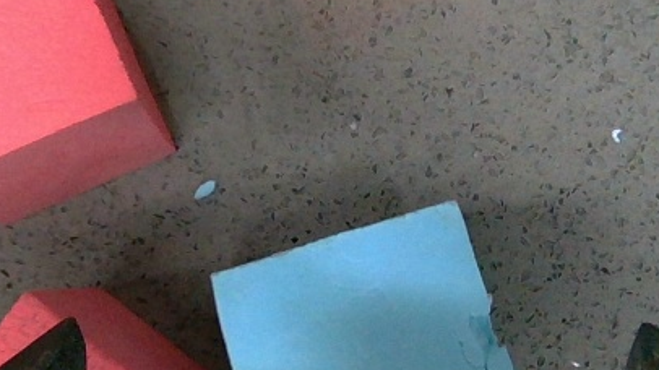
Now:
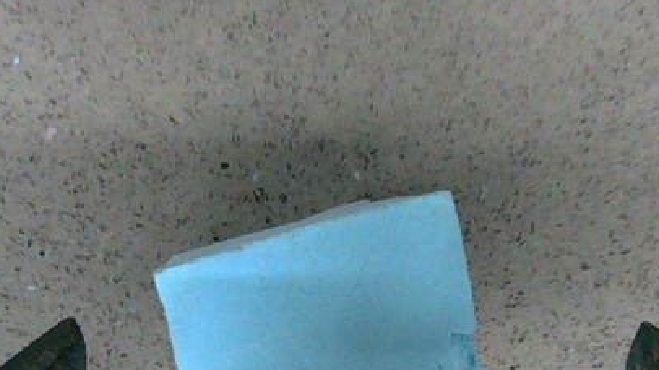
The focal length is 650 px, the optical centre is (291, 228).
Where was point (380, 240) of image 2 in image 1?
moved
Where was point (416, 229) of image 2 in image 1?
moved
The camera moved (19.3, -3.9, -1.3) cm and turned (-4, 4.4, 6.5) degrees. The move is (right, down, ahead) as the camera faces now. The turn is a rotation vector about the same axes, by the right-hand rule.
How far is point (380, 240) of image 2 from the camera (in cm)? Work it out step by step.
In image 1: it moved, so can't triangulate
Depth by eye ≈ 12.2 cm
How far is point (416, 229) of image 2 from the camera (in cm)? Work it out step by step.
In image 1: it moved, so can't triangulate
Depth by eye ≈ 12.3 cm
